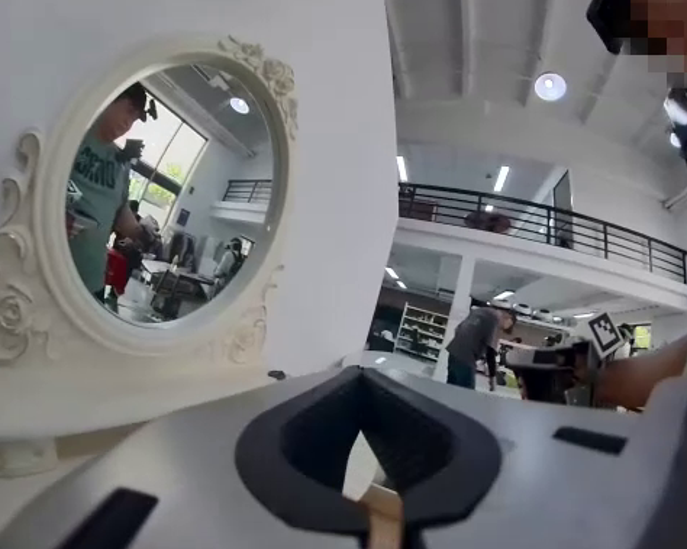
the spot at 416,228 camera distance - 377.9 centimeters
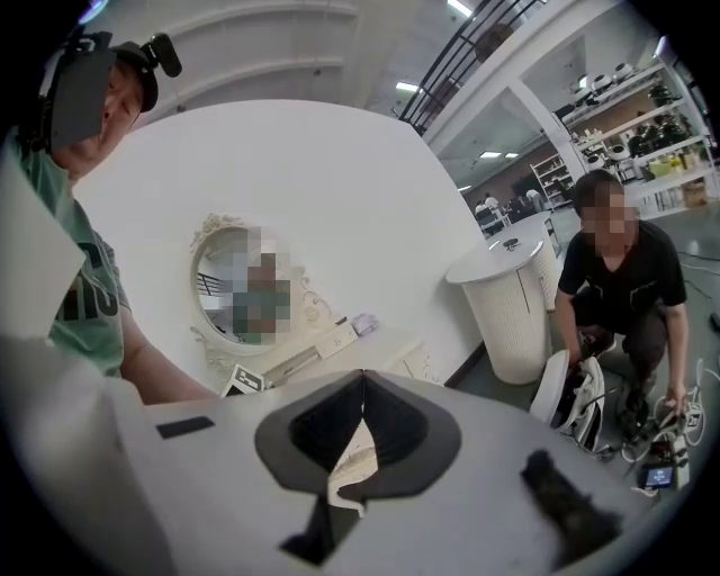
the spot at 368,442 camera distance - 38.7 centimeters
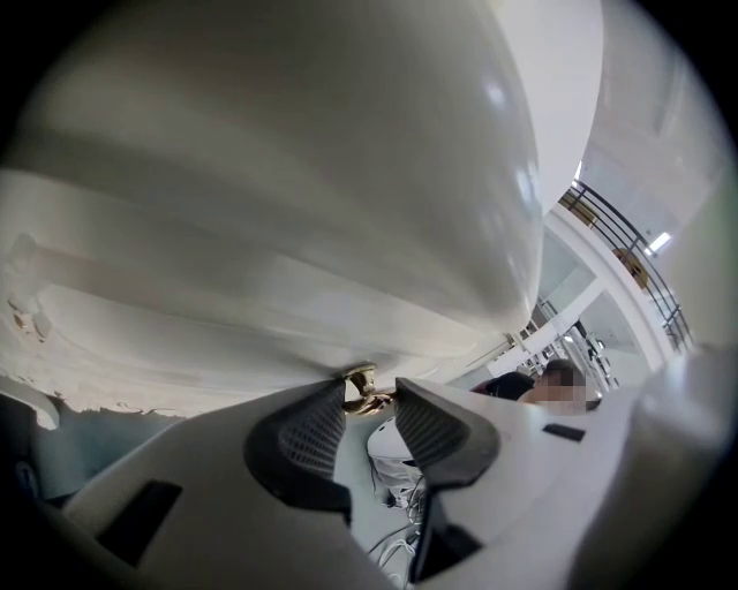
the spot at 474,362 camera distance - 72.1 centimeters
